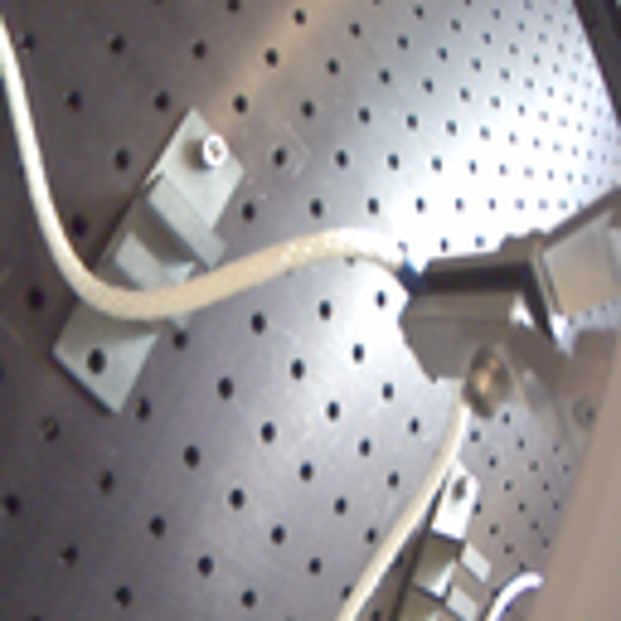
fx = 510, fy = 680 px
- Give the depth of the point at (395, 123) relative to the camera.
- 0.254 metres.
- Give the depth of the point at (463, 201) relative to the camera.
- 0.287 metres.
- Give the depth of the point at (346, 167) relative to the camera.
- 0.235 metres.
- Give the depth of the point at (322, 477) relative to the camera.
- 0.223 metres.
- Give the depth of the point at (390, 211) relative to the camera.
- 0.251 metres.
- Give the depth of the point at (181, 143) relative to the camera.
- 0.184 metres.
- How far is the point at (395, 123) to the point at (322, 477)?
- 0.138 metres.
